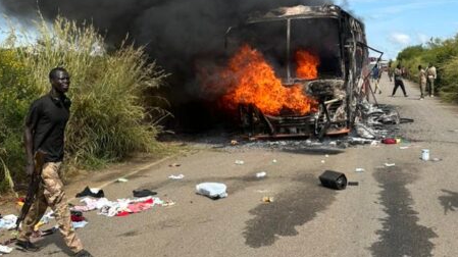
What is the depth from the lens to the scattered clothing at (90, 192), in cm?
639.8
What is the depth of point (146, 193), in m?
6.484
